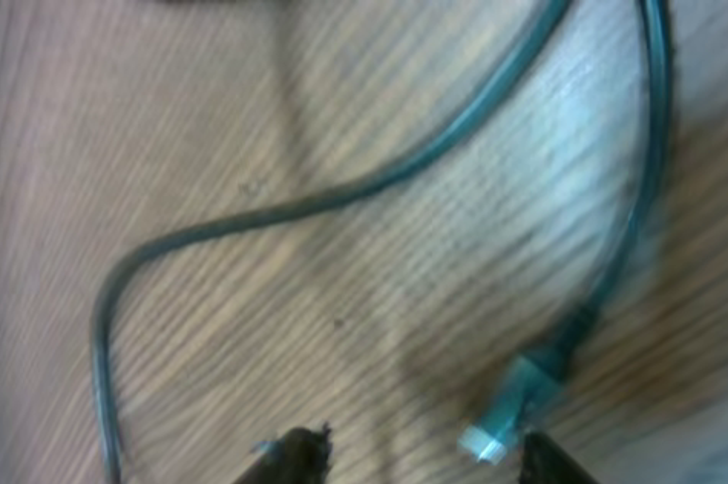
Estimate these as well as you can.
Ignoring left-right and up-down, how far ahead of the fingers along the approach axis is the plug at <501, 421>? The plug at <501, 421> is 0.018 m ahead.
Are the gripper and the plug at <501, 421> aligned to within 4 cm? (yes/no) Yes.
